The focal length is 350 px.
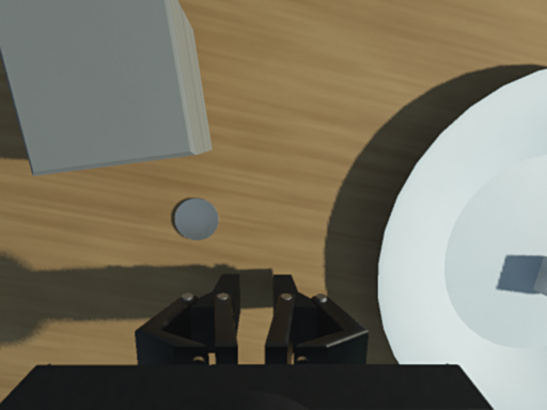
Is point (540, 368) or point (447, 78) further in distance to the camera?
point (540, 368)

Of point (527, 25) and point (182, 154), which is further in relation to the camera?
point (527, 25)

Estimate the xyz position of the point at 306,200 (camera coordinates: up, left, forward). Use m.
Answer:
(0.002, -0.017, 0.178)

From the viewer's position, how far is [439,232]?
17.8 centimetres

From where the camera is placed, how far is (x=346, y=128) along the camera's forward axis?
0.17m

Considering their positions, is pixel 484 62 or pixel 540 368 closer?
pixel 484 62

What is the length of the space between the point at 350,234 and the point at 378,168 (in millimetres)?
37

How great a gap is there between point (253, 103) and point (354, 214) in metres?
0.08

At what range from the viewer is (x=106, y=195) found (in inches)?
6.72

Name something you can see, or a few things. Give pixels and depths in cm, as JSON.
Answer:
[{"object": "block", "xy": [103, 82], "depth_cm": 11.0}, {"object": "coin", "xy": [197, 219], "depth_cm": 17.4}]

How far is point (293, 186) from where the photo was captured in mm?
176

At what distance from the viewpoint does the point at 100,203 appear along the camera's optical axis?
0.562ft

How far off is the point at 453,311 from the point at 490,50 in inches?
5.35

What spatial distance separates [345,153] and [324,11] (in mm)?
67

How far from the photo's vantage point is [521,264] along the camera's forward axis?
0.618ft

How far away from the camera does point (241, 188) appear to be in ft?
0.57

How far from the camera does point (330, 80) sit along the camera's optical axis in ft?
0.55

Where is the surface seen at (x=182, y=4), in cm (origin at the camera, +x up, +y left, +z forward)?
(9.1, 4.1, 15.7)
